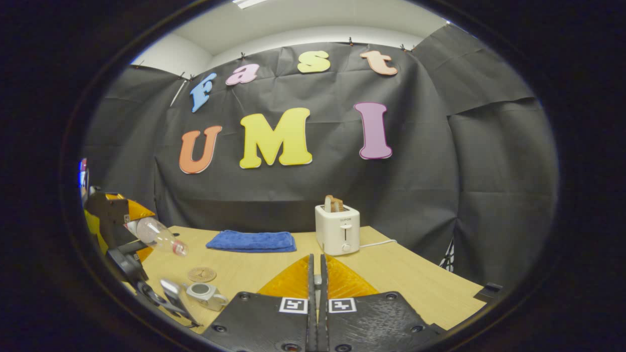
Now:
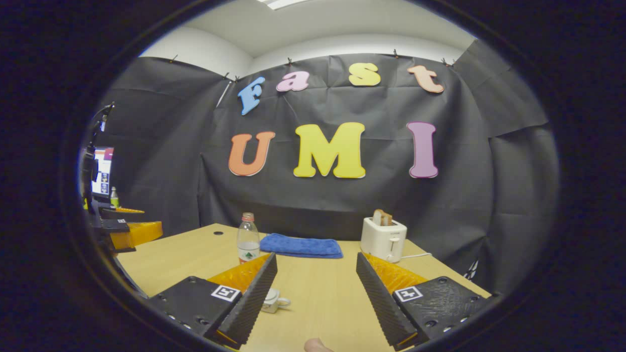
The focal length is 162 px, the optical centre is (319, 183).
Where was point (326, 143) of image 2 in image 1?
[270, 131]
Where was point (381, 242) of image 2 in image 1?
[333, 230]
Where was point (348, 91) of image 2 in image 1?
[296, 78]
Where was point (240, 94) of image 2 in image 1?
[192, 91]
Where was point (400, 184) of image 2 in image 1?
[352, 167]
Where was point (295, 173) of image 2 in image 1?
[241, 165]
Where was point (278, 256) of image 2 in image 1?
[228, 253]
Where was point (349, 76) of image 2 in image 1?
[298, 65]
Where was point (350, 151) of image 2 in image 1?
[295, 137]
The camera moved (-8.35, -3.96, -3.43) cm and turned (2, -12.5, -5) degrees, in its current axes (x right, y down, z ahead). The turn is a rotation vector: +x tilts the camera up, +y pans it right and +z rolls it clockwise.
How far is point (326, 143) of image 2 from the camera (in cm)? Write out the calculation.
Same point in image 1: (270, 131)
Lens distortion: too large to triangulate
Estimated depth ≈ 79.6 cm
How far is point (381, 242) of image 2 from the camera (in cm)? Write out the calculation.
Same point in image 1: (333, 230)
Lens distortion: too large to triangulate
Estimated depth ≈ 48.2 cm
